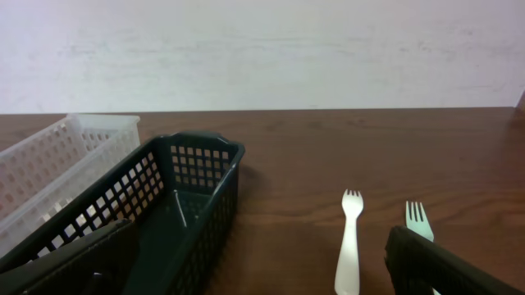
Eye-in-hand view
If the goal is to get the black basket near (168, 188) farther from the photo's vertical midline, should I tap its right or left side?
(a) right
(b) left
a
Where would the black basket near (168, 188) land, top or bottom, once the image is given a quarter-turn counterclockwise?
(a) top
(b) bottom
b
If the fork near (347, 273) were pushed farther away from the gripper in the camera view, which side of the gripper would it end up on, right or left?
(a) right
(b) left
a
